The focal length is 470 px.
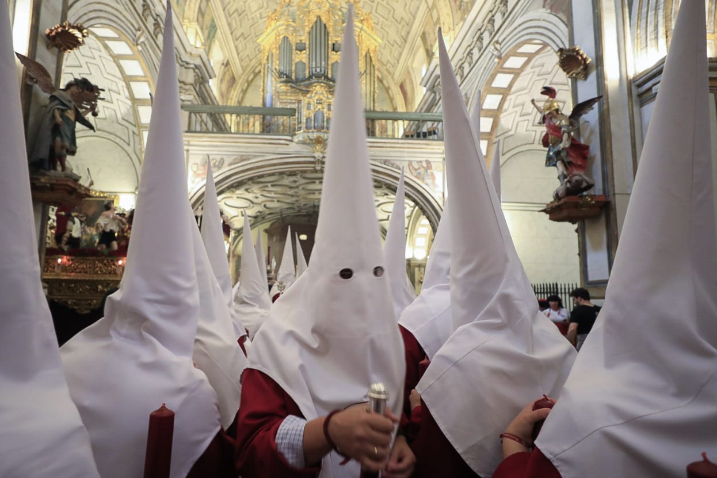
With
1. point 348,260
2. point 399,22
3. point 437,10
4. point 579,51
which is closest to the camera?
point 348,260

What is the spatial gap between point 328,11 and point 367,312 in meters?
15.5

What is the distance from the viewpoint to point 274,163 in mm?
10810

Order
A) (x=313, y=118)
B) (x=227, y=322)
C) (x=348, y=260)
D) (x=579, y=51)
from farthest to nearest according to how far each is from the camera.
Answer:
(x=313, y=118), (x=579, y=51), (x=227, y=322), (x=348, y=260)

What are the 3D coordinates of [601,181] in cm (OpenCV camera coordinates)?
(321, -76, 651)

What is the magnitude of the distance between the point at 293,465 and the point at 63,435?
50cm

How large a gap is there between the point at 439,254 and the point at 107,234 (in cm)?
470

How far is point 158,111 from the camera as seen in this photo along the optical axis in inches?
68.0

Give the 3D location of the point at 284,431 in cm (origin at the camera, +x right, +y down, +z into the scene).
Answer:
(-18, 47, 112)

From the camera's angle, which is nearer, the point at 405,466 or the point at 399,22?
the point at 405,466

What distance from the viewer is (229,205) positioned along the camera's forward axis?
14528 mm

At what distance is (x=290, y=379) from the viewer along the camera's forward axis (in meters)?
1.25

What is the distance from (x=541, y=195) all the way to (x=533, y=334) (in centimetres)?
1094

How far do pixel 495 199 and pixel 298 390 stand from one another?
0.93 meters

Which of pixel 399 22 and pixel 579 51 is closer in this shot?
pixel 579 51

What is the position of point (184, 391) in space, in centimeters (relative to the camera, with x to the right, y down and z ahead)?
(-53, 47, 139)

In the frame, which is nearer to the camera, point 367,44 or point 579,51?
point 579,51

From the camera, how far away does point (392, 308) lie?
1.34 metres

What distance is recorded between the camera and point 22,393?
0.83m

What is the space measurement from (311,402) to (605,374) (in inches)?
28.1

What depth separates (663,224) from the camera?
1123 mm

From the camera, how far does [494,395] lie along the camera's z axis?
1.36 metres

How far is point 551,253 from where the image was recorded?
11.5 metres
